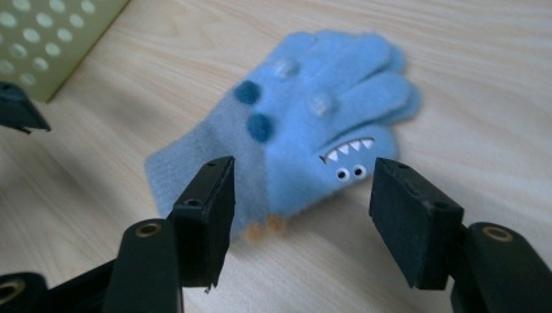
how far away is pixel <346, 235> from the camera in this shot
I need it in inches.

5.0 inches.

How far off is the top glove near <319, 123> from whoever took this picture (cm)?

13.8 centimetres.

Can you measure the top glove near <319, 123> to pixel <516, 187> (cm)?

8.4 centimetres.

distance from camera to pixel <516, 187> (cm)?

11.3 centimetres.

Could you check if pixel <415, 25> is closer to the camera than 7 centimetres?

No.

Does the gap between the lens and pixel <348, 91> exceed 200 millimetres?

No.

